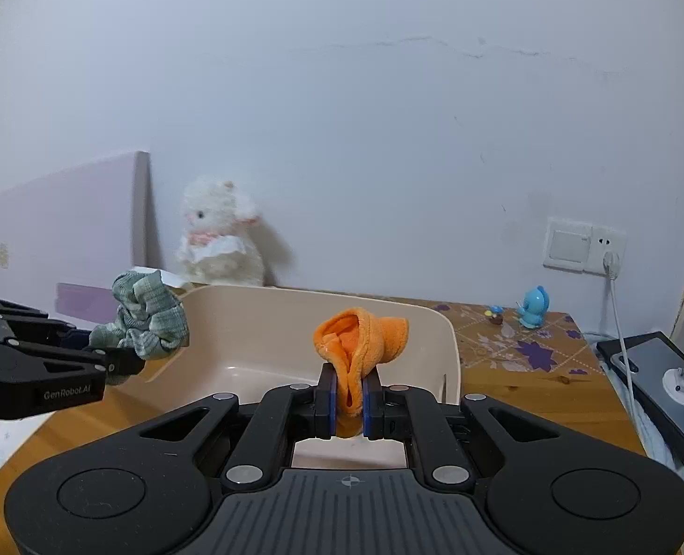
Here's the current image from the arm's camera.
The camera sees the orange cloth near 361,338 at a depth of 135 mm.
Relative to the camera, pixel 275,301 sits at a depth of 399 mm.
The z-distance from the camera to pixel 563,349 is 474 mm.
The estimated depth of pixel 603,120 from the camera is 443 mm.
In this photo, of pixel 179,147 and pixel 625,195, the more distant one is pixel 179,147.
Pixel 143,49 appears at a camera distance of 558 mm.
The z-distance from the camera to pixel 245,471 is 56 mm.
